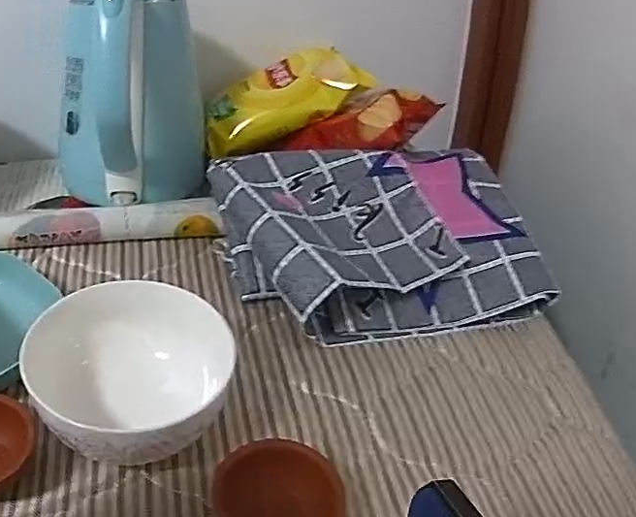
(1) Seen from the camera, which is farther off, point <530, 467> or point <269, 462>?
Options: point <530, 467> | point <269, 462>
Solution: point <530, 467>
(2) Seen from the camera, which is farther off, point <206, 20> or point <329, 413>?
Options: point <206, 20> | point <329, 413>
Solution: point <206, 20>
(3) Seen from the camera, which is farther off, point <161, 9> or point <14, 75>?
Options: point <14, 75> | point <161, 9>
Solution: point <14, 75>
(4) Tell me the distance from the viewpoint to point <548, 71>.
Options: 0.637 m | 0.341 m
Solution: 0.637 m
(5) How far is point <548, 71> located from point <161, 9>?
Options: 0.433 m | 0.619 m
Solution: 0.433 m
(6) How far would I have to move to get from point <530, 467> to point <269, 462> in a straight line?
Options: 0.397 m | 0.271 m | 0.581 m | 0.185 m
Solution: 0.185 m
